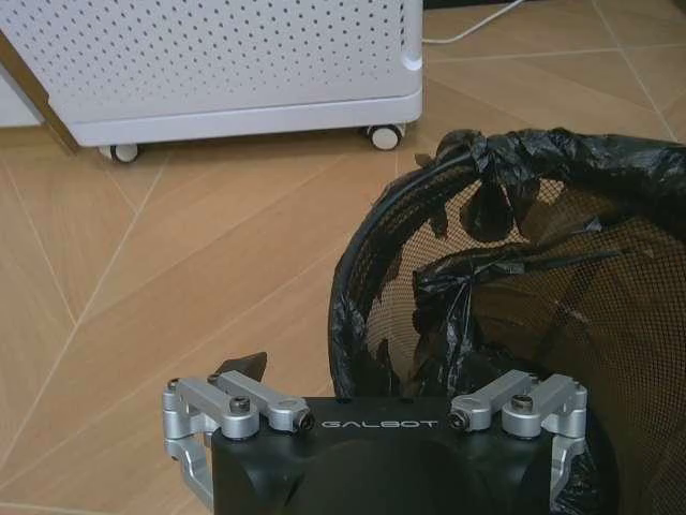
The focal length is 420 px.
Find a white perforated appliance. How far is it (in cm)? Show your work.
Pixel: (134, 72)
Endpoints: (40, 79), (421, 79)
Span in pixels = 421 - 40 = 381 px
True span ≈ 55.1 cm
Depth = focal length · true span / span in pixels = 420 · 55.1 / 381 = 60.7 cm
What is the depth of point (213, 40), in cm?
54.2
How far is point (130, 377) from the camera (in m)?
0.491
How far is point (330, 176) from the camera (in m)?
0.658
